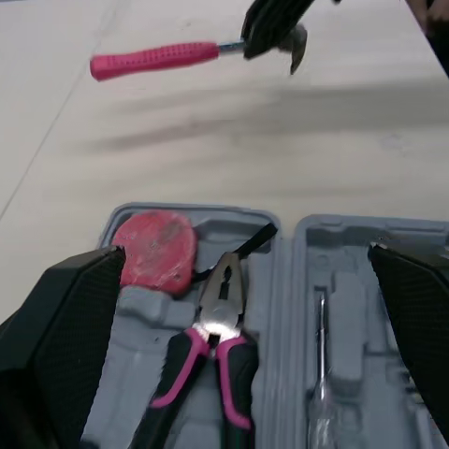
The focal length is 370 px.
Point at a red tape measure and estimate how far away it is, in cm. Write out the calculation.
Location: (155, 253)
Opposite edges: (112, 242), (196, 256)
Span in pixels = sqrt((196 - 112)^2 + (256 - 242)^2) = 85 px
Real span ≈ 5.7 cm
Distance from the camera = focal length * real span / span in pixels = 370 * 5.7 / 85 = 24.8 cm
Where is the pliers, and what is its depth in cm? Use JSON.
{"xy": [218, 322], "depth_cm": 20.3}
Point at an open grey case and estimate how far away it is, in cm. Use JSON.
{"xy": [342, 281], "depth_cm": 21.2}
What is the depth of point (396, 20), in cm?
42.5
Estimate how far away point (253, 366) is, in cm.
18.7
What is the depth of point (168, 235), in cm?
23.9
